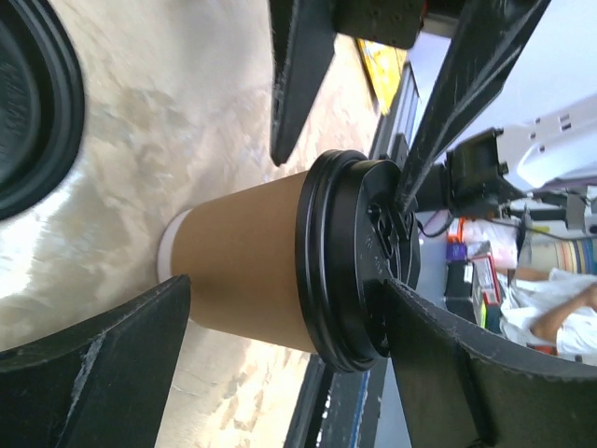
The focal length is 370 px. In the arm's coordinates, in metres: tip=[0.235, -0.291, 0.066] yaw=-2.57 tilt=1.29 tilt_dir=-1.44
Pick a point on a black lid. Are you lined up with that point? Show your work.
Black lid: pixel (42, 95)
Where the gripper would land if lowered vertically: (284, 287)
Offset right in the picture ≈ -0.076 m
Offset up in the picture ≈ 0.065 m
Picture right, in the arm's axes = (cos(yaw), sin(yaw)) = (cos(-2.57), sin(-2.57)) = (-0.841, -0.541)
Picture up, in the arm's axes = (-sin(yaw), cos(yaw)) = (0.541, -0.841)
Move = offset right * picture right + offset up * picture up = -0.076 * (-0.841, -0.541) + 0.065 * (0.541, -0.841) = (0.099, -0.014) m
Goal = tip + move = (0.235, -0.291) + (0.099, -0.014) = (0.334, -0.305) m
Length of the move = sqrt(0.099^2 + (-0.014)^2) = 0.100 m
Lined up (within 0.02 m)? 0.100 >= 0.02, so no
